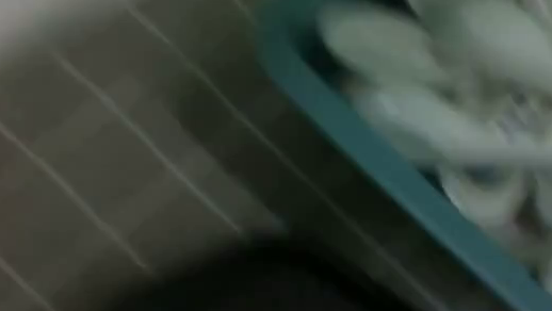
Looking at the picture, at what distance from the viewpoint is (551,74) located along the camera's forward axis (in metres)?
0.40

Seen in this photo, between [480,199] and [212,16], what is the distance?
0.15m

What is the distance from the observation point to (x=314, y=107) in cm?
35.9

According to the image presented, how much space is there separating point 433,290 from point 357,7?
13.2cm

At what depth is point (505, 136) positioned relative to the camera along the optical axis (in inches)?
15.73

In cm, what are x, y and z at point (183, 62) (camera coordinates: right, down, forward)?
(-4.1, -4.2, 44.4)

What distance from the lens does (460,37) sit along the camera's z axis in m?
0.41

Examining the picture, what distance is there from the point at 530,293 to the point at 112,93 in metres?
0.20

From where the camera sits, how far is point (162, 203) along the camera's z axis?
0.43m

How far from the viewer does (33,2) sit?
29.7 cm

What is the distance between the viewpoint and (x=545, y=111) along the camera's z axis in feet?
1.34

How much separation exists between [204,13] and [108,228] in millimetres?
107

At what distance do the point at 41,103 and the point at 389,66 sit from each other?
0.15 m

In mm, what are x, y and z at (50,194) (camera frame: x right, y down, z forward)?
(-94, 16, 423)

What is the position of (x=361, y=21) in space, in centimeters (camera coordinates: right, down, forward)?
(3.6, -5.6, 40.2)

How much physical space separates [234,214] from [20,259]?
0.09 metres

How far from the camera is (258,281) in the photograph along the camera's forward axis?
1.380 feet

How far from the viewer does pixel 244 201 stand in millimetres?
434
